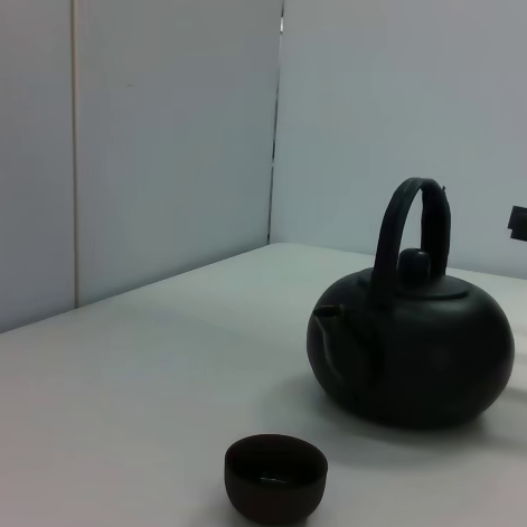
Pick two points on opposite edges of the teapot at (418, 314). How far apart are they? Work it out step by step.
True size ≈ 11.5 cm
Endpoints: (357, 272), (508, 378)
Apparent size = √((508 - 357)² + (378 - 272)²) = 184 px
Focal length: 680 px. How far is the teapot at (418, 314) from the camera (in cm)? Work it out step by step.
Distance from the camera = focal length · true size / apparent size = 680 · 11.5 / 184 = 42.5 cm
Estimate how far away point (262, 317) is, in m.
0.653
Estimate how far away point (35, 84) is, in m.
0.567
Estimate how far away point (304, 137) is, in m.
0.936
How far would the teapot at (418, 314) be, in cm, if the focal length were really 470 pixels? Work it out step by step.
Distance from the camera = focal length · true size / apparent size = 470 · 11.5 / 184 = 29.4 cm
